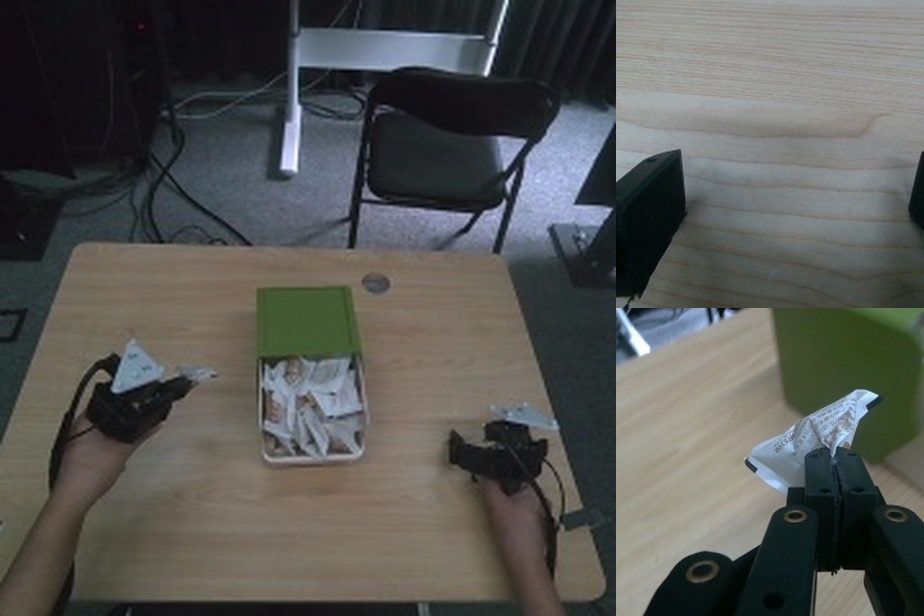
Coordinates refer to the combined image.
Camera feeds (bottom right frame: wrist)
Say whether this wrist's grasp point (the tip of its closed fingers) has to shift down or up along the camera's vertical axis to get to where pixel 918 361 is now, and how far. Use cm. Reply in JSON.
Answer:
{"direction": "up", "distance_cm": 6.2}

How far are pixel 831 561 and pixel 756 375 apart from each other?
29.8cm

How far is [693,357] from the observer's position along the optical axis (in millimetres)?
389

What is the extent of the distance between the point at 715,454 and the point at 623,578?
12.5 centimetres

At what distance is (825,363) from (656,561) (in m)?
0.201

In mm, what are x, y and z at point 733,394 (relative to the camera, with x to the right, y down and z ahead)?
(-41, -78, 330)

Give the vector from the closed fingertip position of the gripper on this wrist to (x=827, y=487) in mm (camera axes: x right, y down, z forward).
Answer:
(-6, 0, -30)

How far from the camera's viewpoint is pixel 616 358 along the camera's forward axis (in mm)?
1620

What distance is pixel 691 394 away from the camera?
0.343 meters

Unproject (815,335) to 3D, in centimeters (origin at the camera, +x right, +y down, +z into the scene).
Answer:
(3.3, -9.0, 19.6)

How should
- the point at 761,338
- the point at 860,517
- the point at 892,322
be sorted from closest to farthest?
the point at 860,517 < the point at 892,322 < the point at 761,338

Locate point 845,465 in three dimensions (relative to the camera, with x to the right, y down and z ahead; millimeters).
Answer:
(26, 1, 95)

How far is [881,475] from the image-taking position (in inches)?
9.18

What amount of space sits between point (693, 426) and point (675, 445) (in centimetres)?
2.9

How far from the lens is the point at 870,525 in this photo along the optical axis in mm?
73

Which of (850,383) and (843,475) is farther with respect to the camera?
(850,383)

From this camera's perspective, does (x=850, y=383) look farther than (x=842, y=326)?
Yes

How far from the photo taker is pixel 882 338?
0.152m

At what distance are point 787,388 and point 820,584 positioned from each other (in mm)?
180

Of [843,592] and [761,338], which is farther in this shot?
[761,338]

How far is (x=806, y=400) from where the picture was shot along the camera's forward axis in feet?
0.852

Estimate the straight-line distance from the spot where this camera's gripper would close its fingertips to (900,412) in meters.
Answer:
0.097

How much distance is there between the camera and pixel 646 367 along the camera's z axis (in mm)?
393

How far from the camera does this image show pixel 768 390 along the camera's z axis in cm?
32.4

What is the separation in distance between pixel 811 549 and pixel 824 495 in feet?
0.068

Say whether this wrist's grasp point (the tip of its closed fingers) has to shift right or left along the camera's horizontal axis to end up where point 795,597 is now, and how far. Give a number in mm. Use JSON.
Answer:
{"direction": "left", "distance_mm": 19}

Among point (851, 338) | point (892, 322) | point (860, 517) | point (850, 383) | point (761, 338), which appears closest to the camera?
point (860, 517)
